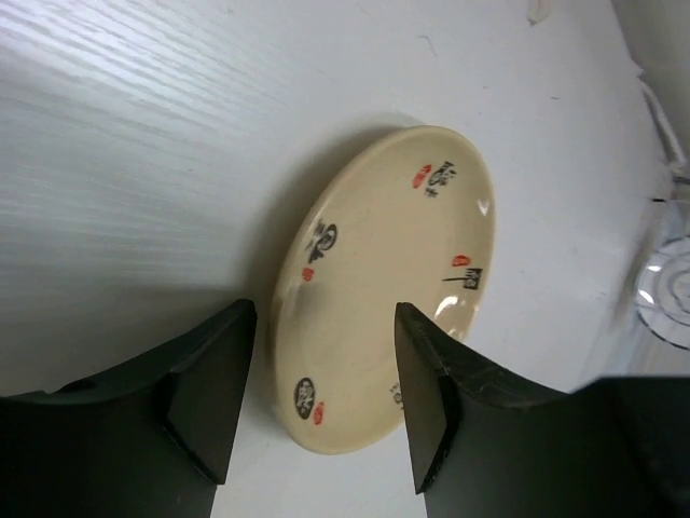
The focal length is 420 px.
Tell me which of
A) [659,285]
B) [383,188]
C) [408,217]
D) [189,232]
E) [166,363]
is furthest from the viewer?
[659,285]

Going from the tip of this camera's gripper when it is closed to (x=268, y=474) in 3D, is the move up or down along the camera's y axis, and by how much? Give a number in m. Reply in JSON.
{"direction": "down", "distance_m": 0.077}

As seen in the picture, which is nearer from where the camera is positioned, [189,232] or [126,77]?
[126,77]

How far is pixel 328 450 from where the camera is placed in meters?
0.186

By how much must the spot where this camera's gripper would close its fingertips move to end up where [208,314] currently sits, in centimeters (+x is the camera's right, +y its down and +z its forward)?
(-3.7, 0.0, -0.9)

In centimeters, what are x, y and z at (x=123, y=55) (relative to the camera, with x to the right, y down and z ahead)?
(-5.1, -5.0, 10.0)

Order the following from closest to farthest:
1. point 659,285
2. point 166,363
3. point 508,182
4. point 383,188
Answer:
point 166,363 → point 383,188 → point 508,182 → point 659,285

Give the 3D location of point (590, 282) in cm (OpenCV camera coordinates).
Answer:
(30.3, 2.3, 50.3)

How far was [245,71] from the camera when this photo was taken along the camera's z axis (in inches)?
4.82

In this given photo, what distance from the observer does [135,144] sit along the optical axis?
0.354ft

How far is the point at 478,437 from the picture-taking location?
60mm

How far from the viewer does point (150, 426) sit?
0.072 meters

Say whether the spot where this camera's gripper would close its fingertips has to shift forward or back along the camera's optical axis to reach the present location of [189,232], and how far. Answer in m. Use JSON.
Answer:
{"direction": "back", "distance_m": 0.024}

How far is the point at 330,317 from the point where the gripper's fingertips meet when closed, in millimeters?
32

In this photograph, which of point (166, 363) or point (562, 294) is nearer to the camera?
point (166, 363)

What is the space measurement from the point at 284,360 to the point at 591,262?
44.5 cm

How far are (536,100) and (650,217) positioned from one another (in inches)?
21.51

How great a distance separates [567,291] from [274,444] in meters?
0.372

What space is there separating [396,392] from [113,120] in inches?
7.20

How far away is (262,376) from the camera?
166 millimetres

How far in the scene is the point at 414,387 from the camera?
0.108 metres

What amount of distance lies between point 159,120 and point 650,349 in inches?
42.53

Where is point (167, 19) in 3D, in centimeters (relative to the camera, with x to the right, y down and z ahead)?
(-4.2, -6.0, 10.4)

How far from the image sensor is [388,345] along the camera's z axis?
22.0 cm

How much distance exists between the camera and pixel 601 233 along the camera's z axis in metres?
0.468

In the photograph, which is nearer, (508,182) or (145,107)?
(145,107)

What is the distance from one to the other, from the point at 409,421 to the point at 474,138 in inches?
6.24
